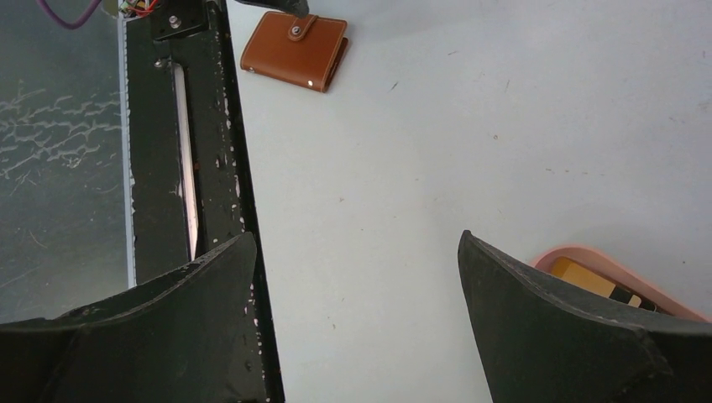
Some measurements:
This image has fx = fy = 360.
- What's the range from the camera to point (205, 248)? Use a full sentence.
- The camera sees point (205, 248) at a depth of 36.1cm.
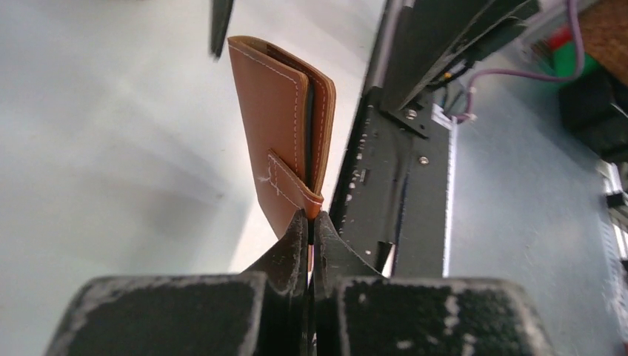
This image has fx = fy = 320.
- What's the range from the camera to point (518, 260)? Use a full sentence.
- The camera sees point (518, 260) at a depth of 37.3cm.
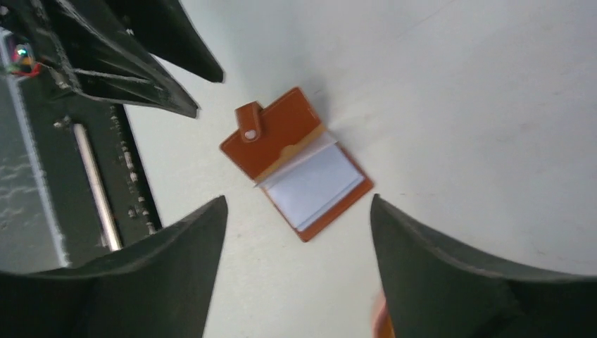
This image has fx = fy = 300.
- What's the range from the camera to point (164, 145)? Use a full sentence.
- The camera sees point (164, 145) at a depth of 37.8cm.
